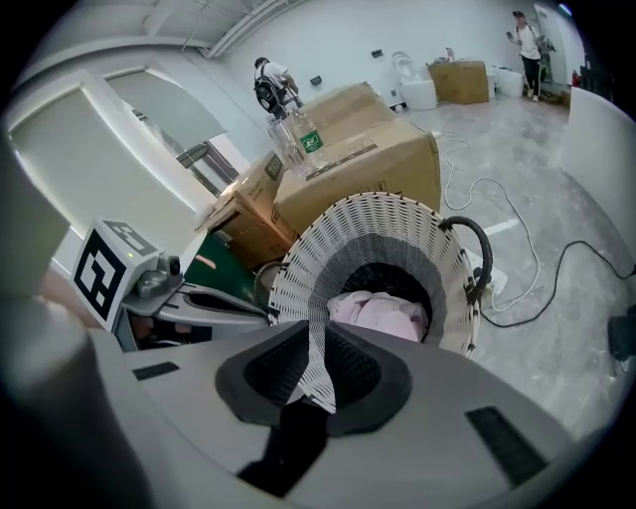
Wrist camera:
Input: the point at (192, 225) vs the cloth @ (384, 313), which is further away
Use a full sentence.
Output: Given the point at (192, 225) and the cloth @ (384, 313), the farther one from the lens is the point at (192, 225).
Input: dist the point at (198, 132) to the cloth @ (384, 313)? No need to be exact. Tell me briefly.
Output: Straight-line distance, the point at (198, 132) to the cloth @ (384, 313): 78 inches.
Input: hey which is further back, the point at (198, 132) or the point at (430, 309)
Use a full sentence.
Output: Comparing how far the point at (198, 132) and the point at (430, 309) are from the camera, the farther is the point at (198, 132).
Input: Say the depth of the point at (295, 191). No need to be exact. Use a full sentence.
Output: Measured from the camera, the point at (295, 191) is 18 inches away.
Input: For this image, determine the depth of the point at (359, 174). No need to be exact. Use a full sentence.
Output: The distance between the lens and the point at (359, 174) is 16 inches.
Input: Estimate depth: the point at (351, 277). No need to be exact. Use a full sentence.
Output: The estimated depth of the point at (351, 277) from the camera is 22 inches.
